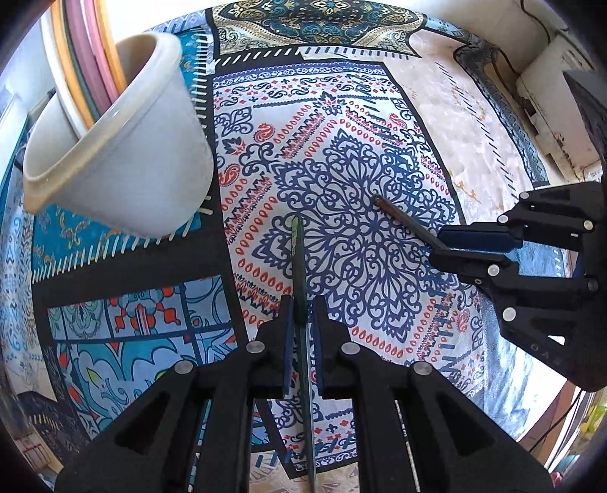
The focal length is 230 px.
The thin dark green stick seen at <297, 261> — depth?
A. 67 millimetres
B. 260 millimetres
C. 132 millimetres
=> C
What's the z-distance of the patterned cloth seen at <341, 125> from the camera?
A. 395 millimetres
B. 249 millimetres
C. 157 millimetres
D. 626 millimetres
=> C
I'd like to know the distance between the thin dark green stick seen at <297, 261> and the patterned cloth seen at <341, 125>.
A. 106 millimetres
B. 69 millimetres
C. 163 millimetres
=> A
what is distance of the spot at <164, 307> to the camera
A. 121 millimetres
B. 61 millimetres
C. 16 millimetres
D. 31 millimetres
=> A
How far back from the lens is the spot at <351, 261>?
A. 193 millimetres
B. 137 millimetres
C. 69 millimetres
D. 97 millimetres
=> B
